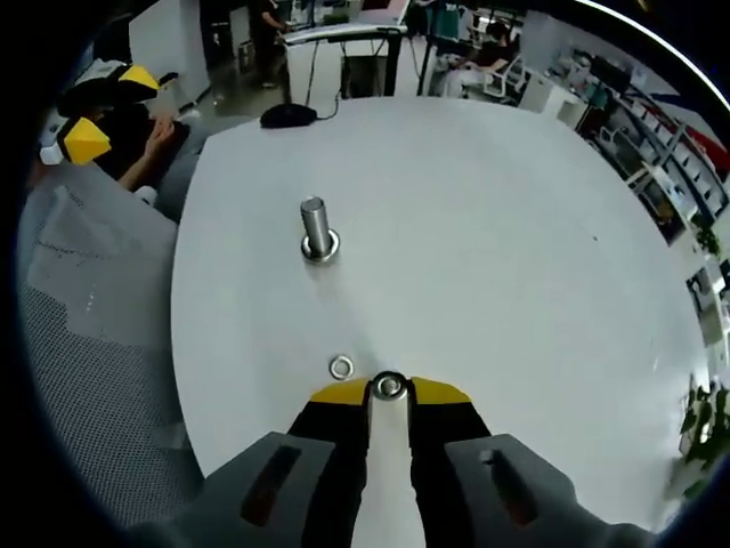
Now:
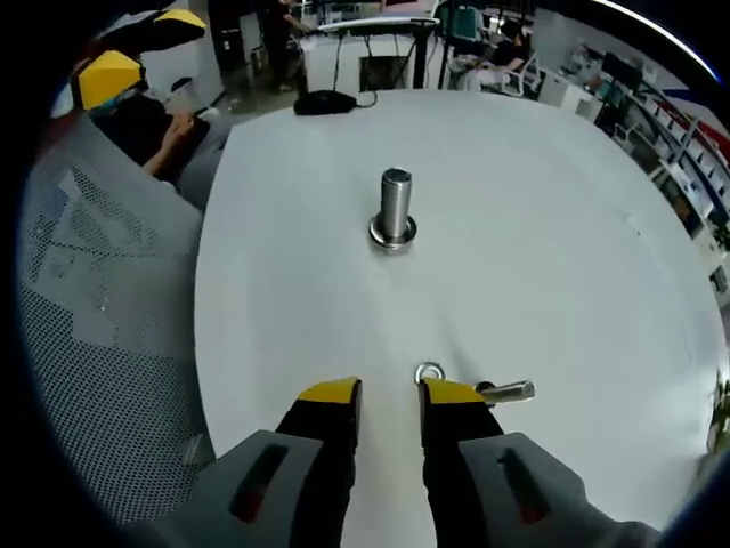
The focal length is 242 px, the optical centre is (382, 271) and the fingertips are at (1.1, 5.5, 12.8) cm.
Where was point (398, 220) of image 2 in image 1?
[321, 239]
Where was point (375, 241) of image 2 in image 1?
[305, 255]
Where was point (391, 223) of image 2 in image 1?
[315, 241]
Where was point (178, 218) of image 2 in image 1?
[156, 228]
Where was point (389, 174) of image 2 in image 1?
[306, 204]
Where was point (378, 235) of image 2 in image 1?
[307, 250]
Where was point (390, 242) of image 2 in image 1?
[316, 256]
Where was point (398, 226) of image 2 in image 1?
[322, 243]
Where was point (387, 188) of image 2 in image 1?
[305, 216]
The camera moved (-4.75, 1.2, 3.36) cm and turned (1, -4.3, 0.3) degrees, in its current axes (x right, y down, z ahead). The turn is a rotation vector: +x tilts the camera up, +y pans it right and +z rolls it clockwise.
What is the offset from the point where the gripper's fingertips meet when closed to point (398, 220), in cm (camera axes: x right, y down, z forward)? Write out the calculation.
Same point in image 1: (321, 239)
Lens distortion: small
Without the rotation = (321, 239) rotated by (-1, 4.3, -0.3) degrees = (340, 244)
Shift in x = 340 - 398 = -58 px
Pixels from centre = 340 - 382 = -42 px
Depth = (focal length * move right - pixels from centre * move ahead) / shift = (242 * (-4.75) - (-42) * 3.36) / (-58) = (-1149.5 - (-141.12)) / (-58) = -1008.38 / (-58) = 17.4 cm
Right of the camera = (x - centre x) * depth / focal length = (398 - 382) * 17.4 / 242 = 1.2 cm
Down from the camera = (y - centre y) * depth / focal length = (220 - 271) * 17.4 / 242 = -3.7 cm
From the fingertips = (right, down, depth) - fingertips = (1.2, -3.7, 17.4) - (1.1, 5.5, 12.8) = (0.1, -9.2, 4.6) cm
Between the fingers? no
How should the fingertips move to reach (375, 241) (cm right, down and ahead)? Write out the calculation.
Same point in image 1: (305, 255)
Lens distortion: too large to triangulate
Depth: about 17.9 cm
Right of the camera = (x - centre x) * depth / focal length = (375 - 382) * 17.9 / 242 = -0.5 cm
Down from the camera = (y - centre y) * depth / focal length = (241 - 271) * 17.9 / 242 = -2.2 cm
From the fingertips = (right, down, depth) - fingertips = (-0.5, -2.2, 17.9) - (1.1, 5.5, 12.8) = (-1.6, -7.7, 5.1) cm
Between the fingers? no
